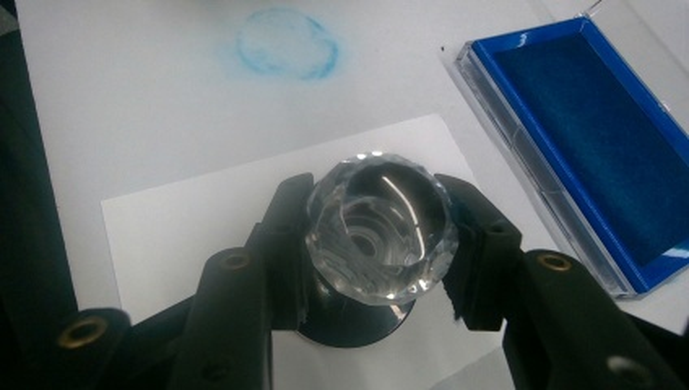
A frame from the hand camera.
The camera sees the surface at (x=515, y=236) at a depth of 8 cm.
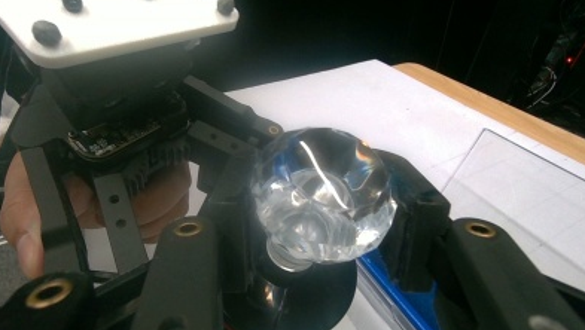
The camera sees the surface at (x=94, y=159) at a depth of 12 cm.
